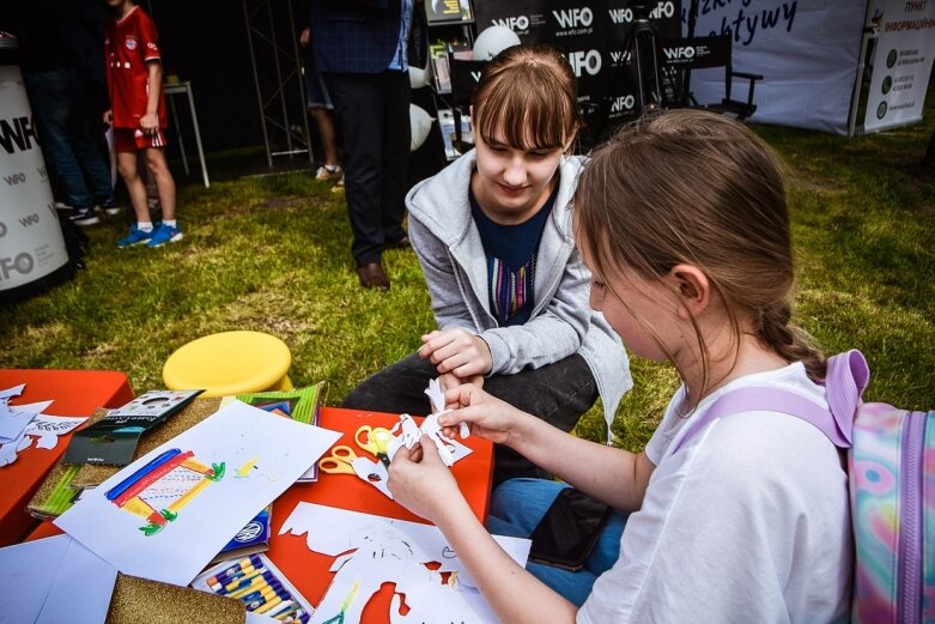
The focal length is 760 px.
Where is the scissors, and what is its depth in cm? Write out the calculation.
Position in the image: (356, 467)
Endpoints: (326, 455), (392, 495)
Size in pixels = √((392 - 326)² + (495 - 455)²) = 77 px
Actual size ≈ 9.8 cm
Distance = focal length × actual size / size in pixels = 760 × 9.8 / 77 = 96.7 cm
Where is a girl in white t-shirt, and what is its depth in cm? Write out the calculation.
Position in the image: (720, 340)
Endpoints: (644, 621), (709, 114)
Size in pixels = √((709 - 644)² + (621 - 114)²) = 511 px
Actual size ≈ 50.1 cm
Distance = focal length × actual size / size in pixels = 760 × 50.1 / 511 = 74.5 cm
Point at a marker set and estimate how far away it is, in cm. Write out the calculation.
Position in the image: (256, 588)
Endpoints: (207, 569), (313, 610)
Size in pixels = √((313 - 207)² + (610 - 569)²) = 114 px
Actual size ≈ 11.9 cm
Distance = focal length × actual size / size in pixels = 760 × 11.9 / 114 = 79.3 cm
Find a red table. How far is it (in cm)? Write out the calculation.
Position in the image: (356, 501)
Endpoints: (29, 537), (492, 465)
Size in pixels = √((492 - 29)² + (537 - 465)²) = 469 px
Actual size ≈ 56.8 cm
Distance = focal length × actual size / size in pixels = 760 × 56.8 / 469 = 92.0 cm
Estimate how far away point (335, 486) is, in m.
0.940
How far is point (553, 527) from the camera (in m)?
1.002
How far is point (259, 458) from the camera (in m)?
0.946
